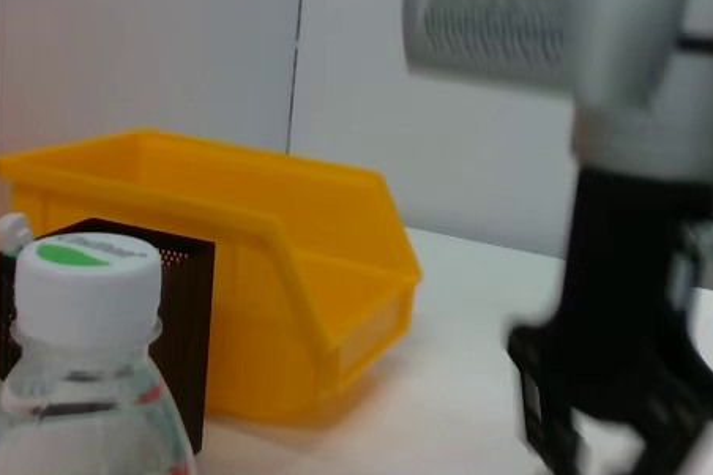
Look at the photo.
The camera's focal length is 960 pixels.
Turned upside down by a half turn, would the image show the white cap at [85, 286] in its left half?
no
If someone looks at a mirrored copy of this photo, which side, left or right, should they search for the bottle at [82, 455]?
right
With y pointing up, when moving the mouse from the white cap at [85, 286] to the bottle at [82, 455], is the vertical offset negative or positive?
negative
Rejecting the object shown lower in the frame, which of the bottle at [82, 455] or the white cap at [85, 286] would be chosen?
the white cap
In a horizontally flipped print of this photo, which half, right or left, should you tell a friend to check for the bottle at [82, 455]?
right
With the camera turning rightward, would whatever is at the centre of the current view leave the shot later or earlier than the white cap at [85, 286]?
later
